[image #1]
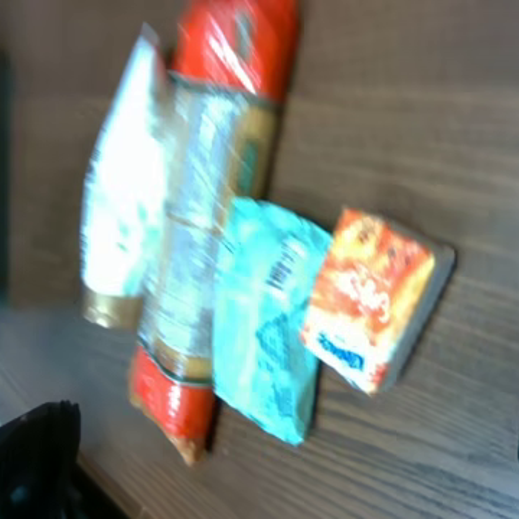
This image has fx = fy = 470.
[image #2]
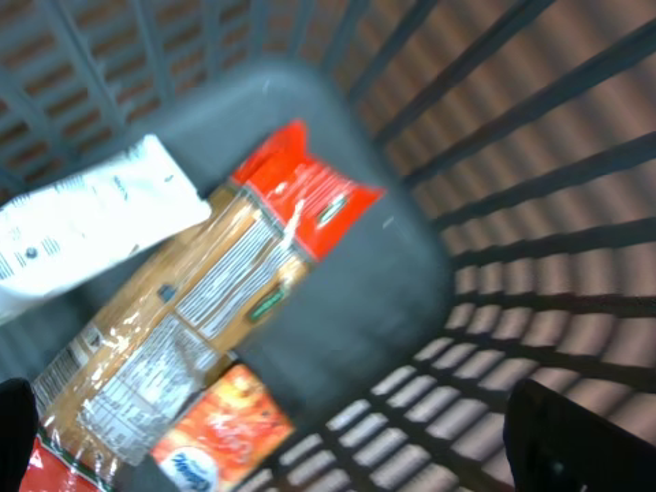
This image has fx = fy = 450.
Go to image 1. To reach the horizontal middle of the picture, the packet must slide left.
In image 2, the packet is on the left.
